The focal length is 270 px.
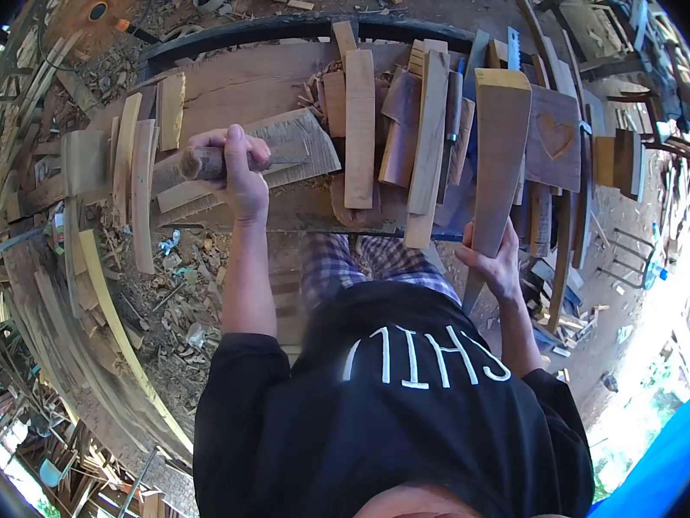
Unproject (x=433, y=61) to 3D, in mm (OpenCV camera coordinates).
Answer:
(161, -353, 361)

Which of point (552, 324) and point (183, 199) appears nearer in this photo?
point (183, 199)

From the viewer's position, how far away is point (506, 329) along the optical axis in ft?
1.096

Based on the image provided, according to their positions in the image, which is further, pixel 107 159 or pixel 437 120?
pixel 107 159

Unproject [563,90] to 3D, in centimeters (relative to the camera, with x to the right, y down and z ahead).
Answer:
(56.2, -42.8, 39.4)

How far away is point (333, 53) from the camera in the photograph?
1.376 feet

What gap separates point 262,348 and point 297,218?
0.289 metres

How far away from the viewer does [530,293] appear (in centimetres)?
127.0

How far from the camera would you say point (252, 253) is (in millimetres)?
299

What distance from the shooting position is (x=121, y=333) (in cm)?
135.8

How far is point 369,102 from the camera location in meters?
0.419

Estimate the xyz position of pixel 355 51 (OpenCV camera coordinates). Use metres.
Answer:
(0.023, -0.401, 0.399)

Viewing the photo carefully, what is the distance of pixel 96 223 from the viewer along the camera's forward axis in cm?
122.8

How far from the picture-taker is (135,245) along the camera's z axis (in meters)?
0.445

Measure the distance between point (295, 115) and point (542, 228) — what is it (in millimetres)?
561

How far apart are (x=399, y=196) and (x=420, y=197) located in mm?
85

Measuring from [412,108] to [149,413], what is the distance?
3.042 m

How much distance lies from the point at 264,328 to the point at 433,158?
381 millimetres

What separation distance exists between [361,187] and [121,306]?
1.977 m

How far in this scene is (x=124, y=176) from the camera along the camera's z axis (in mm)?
417

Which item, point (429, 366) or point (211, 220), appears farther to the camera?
point (211, 220)

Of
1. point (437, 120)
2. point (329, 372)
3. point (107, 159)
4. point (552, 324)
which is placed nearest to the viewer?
point (329, 372)

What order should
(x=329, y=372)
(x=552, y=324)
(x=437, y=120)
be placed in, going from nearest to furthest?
(x=329, y=372)
(x=437, y=120)
(x=552, y=324)
